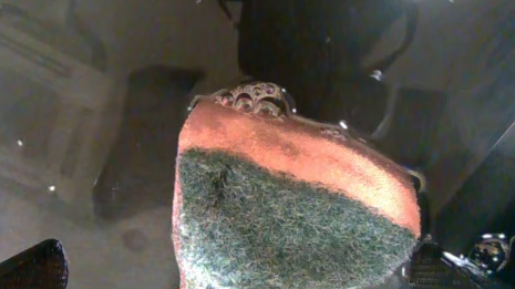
The approach-axis offset between the TCP and the black tray at column 17, row 155 is 20mm.
The up/down offset of the black tray at column 17, row 155 from the tool axis, in the gripper's frame, is 21mm up.
In this image, the black tray at column 17, row 155 sits on the gripper's left.
